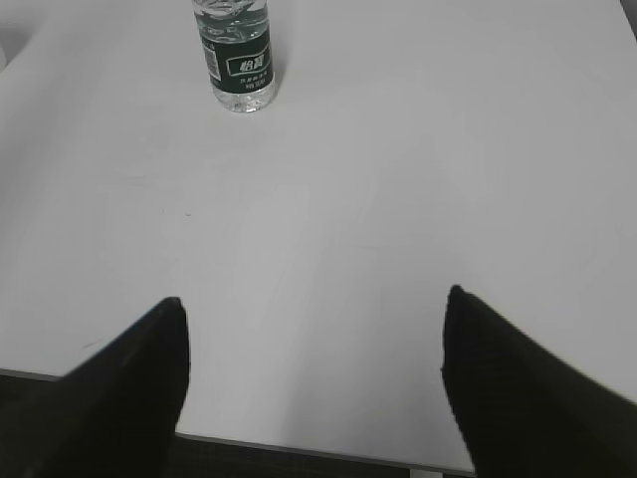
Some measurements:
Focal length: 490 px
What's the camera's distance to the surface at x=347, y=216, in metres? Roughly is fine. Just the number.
0.41
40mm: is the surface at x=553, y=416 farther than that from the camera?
yes
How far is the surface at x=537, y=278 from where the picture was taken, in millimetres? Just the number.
375
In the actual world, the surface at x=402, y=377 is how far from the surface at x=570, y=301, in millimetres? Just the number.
142
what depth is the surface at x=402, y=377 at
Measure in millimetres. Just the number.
332
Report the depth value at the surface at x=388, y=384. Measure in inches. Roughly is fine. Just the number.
13
